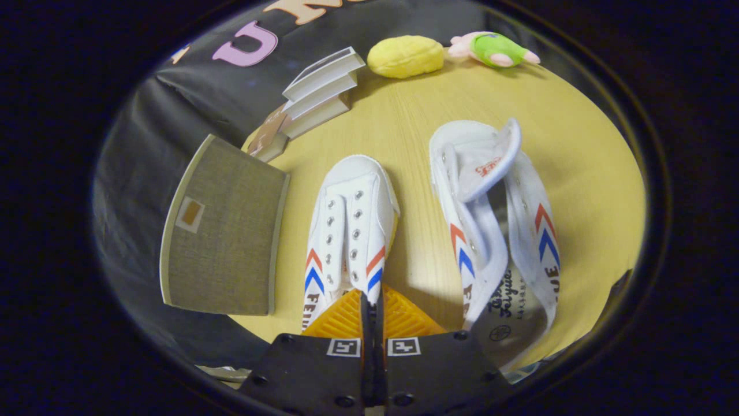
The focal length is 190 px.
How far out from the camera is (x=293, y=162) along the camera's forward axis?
338mm

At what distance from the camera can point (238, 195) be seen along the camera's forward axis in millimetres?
222

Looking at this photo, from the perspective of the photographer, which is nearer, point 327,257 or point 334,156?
point 327,257

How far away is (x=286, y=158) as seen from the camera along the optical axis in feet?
1.190

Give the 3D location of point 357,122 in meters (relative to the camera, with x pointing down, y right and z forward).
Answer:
(-0.183, -0.028, 0.289)

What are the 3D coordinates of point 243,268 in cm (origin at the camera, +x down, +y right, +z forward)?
(8.6, -18.2, 21.1)

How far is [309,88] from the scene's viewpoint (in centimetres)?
27.3

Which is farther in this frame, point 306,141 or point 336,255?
point 306,141

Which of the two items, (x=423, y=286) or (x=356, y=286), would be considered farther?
(x=423, y=286)

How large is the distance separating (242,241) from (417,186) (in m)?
0.246

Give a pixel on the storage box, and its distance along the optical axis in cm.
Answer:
[222, 231], 19.1 cm

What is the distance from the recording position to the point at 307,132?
1.181ft

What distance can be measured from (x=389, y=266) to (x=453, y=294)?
0.070 m

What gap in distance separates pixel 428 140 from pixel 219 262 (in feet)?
1.042

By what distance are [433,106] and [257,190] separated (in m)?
0.304

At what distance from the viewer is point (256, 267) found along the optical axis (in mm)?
233

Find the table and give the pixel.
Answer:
(589, 174)

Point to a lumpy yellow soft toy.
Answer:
(406, 56)

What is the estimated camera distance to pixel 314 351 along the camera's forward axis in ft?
0.186

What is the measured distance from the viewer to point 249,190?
242mm
